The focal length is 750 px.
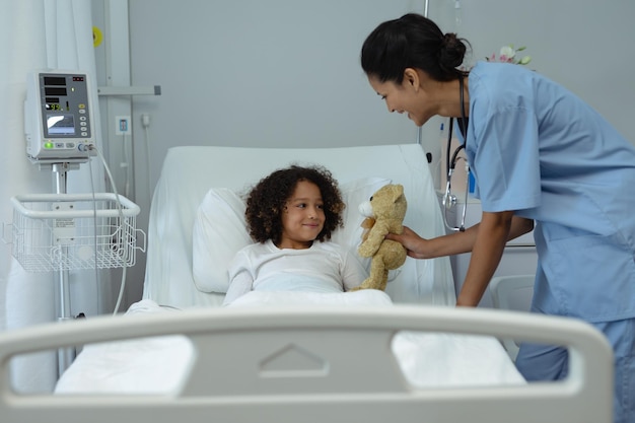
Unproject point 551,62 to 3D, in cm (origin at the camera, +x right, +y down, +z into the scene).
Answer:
(110, -70, 351)

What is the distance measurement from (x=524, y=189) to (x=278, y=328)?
3.03 ft

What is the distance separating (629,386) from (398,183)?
1213 millimetres

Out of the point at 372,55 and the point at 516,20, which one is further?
the point at 516,20

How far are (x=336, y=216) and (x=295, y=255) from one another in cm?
22

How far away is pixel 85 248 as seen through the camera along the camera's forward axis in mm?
2076

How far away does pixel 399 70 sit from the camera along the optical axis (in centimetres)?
179

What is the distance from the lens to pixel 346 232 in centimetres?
253

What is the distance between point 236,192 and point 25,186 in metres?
0.72

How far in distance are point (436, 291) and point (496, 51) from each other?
4.76 feet

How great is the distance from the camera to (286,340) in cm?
99

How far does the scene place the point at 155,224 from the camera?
260cm

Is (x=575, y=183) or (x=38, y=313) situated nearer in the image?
(x=575, y=183)

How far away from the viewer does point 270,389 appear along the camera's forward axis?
3.30 ft

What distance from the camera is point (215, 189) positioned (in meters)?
2.57

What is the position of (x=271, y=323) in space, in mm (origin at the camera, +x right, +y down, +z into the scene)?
(-59, 142, 956)

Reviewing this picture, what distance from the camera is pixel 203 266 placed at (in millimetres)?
2441

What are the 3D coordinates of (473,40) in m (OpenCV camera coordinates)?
(0.72, -0.79, 3.46)

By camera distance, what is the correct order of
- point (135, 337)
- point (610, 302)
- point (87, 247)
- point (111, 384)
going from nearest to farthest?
point (135, 337)
point (111, 384)
point (610, 302)
point (87, 247)

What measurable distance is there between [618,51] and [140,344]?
292 cm

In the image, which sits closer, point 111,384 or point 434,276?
point 111,384

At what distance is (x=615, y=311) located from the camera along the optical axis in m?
1.73

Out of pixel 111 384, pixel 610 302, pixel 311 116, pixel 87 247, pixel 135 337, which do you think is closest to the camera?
pixel 135 337
